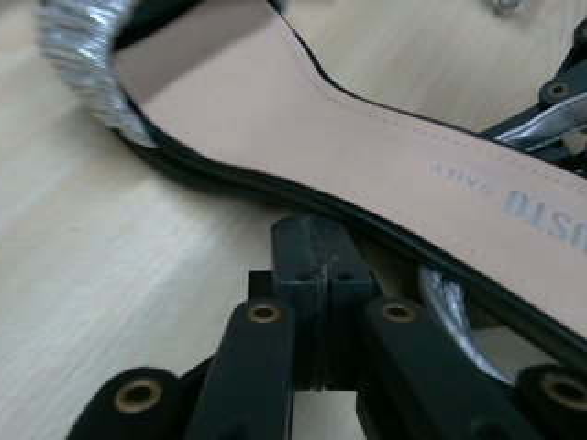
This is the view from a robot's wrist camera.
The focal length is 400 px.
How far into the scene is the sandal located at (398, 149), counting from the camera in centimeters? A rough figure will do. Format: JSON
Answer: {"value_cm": 12}
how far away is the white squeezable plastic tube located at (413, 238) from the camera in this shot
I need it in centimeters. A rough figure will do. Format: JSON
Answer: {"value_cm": null}
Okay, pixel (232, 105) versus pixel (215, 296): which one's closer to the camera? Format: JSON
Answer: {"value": "pixel (215, 296)"}
